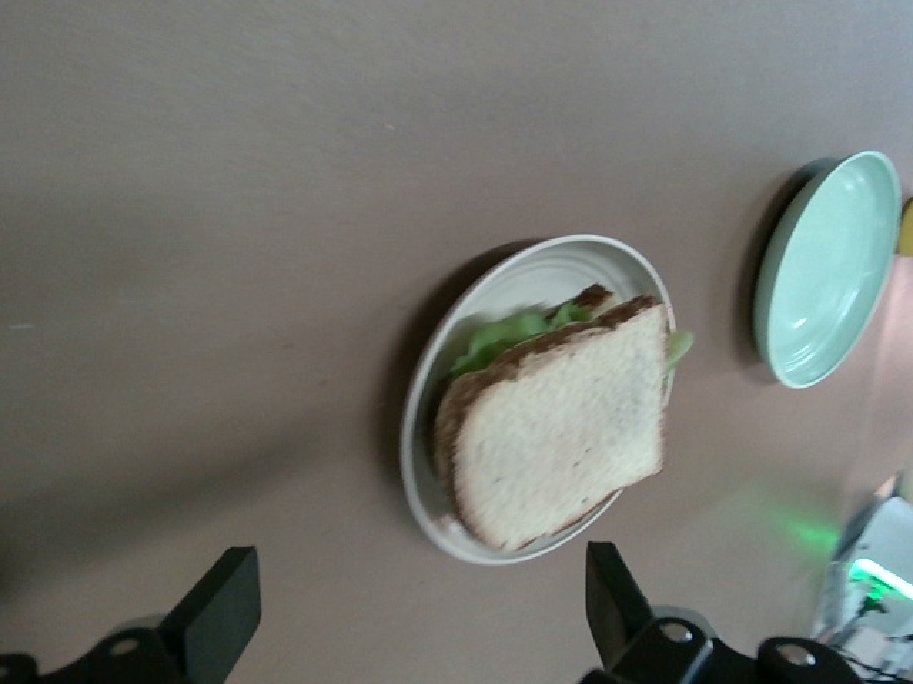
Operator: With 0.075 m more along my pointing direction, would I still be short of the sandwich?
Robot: Yes
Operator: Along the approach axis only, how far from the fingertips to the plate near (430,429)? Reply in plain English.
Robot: To be level with the plate, the gripper must still advance 0.126 m.
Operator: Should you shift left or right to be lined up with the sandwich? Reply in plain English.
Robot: With the gripper as reference, the sandwich sits to the right.
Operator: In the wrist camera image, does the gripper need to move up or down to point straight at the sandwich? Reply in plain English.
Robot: To line up on the sandwich, the camera view shows the gripper should go up.
